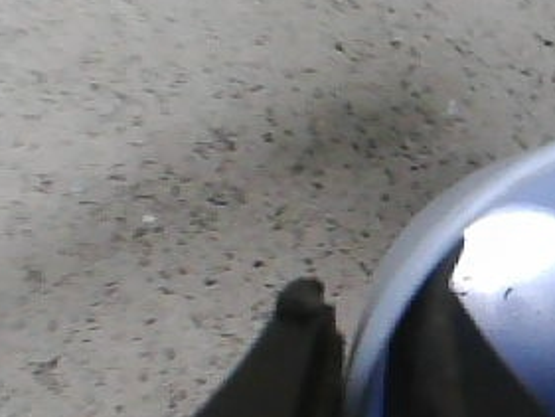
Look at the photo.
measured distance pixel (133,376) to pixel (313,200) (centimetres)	6.7
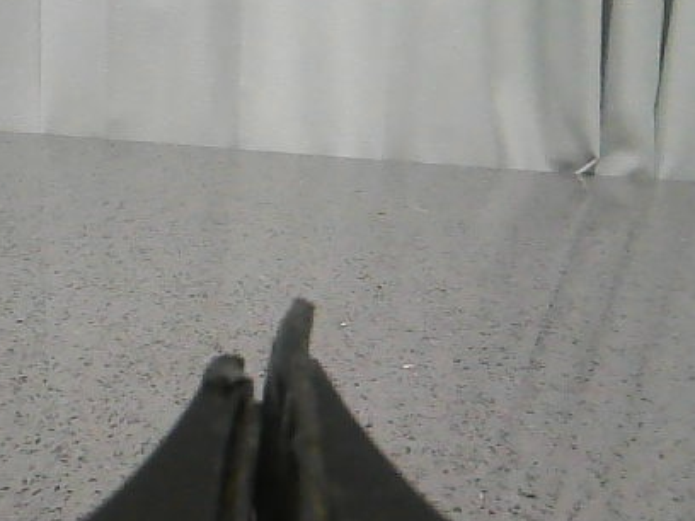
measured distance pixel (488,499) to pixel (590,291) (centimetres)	23.9
